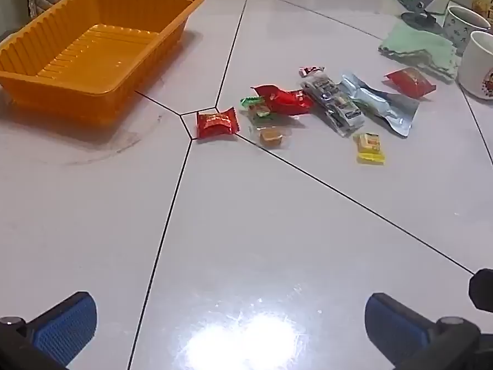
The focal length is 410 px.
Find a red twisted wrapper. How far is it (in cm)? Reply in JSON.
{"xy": [282, 98], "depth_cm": 45.2}
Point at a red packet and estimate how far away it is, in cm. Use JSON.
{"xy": [215, 123], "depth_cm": 44.3}
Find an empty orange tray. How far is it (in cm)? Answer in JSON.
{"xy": [88, 52], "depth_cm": 56.0}
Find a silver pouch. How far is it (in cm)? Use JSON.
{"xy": [382, 103], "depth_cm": 47.9}
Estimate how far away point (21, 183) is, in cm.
39.9
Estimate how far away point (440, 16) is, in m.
0.741
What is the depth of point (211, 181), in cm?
41.3
